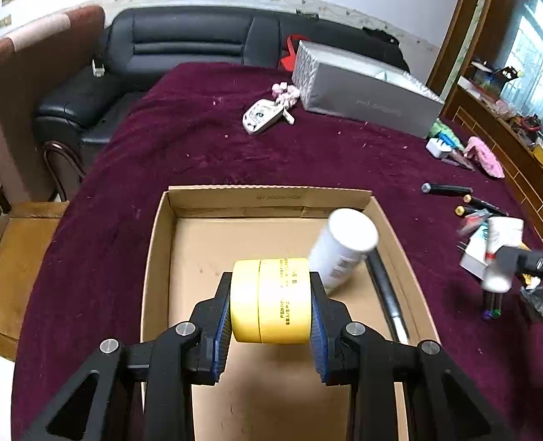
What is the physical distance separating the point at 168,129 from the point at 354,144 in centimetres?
27.9

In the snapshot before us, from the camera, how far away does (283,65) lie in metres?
1.117

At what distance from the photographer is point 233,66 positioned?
0.510m

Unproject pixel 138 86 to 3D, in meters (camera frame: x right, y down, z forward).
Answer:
(-0.688, -0.693, 1.071)

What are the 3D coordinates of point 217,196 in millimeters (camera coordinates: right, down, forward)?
(-46, -21, 215)

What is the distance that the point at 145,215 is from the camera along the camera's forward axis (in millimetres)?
219

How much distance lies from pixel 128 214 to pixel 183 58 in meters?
1.230

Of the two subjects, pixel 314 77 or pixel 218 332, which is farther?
pixel 314 77

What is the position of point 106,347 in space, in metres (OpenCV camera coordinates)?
(-0.053, 0.042, 0.063)

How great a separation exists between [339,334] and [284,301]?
0.028m

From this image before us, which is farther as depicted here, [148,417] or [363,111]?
[363,111]

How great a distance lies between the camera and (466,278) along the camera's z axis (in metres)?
0.251

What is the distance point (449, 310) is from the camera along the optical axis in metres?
0.217

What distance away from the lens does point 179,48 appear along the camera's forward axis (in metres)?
1.049

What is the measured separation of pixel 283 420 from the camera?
0.444 feet

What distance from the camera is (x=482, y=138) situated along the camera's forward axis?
0.929 m

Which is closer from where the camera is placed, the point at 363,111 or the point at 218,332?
the point at 218,332

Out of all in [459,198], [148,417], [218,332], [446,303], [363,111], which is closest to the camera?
[148,417]

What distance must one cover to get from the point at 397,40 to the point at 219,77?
1510mm

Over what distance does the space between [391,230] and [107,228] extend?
261 mm

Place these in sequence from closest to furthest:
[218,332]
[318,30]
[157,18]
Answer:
[218,332] < [157,18] < [318,30]

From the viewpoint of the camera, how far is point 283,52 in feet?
3.726

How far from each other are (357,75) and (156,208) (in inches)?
14.59
